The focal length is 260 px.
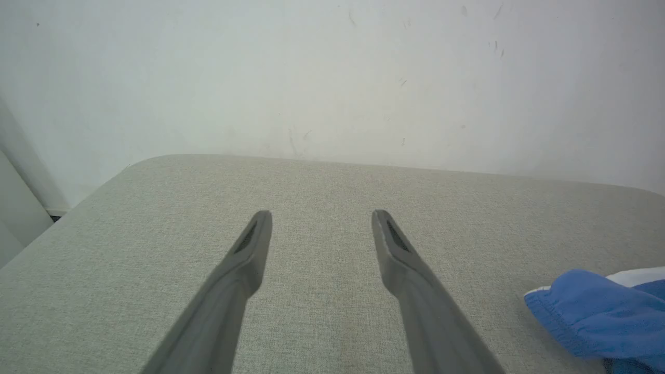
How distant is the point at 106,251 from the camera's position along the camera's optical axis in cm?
27.5

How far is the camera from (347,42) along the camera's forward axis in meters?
0.497

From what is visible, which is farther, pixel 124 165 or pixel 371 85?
pixel 124 165

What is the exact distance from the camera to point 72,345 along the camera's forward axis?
0.194m

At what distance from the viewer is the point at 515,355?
19.7 cm

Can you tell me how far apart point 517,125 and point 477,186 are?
0.274 m

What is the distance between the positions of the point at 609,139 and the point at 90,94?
1.235 m

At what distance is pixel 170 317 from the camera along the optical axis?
214 mm

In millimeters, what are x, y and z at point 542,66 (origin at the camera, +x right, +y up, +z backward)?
(424, 229, -497)

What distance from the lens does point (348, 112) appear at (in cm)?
57.5

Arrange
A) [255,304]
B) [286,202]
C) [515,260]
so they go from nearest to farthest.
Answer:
[255,304]
[515,260]
[286,202]

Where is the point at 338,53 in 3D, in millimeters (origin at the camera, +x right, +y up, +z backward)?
(16, 251, -509)

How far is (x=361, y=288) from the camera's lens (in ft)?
0.783

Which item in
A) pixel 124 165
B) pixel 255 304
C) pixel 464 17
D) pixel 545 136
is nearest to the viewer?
pixel 255 304

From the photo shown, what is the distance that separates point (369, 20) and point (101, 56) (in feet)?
1.881

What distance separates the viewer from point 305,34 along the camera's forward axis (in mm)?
493

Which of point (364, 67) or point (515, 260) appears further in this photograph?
point (364, 67)

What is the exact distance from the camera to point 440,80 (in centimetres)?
52.5

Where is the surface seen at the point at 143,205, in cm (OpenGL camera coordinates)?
(-25.4, -3.5, -34.4)

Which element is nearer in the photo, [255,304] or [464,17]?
[255,304]

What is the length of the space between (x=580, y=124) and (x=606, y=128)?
2.72 inches

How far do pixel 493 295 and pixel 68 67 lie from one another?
0.886 meters

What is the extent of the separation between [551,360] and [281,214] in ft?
0.952
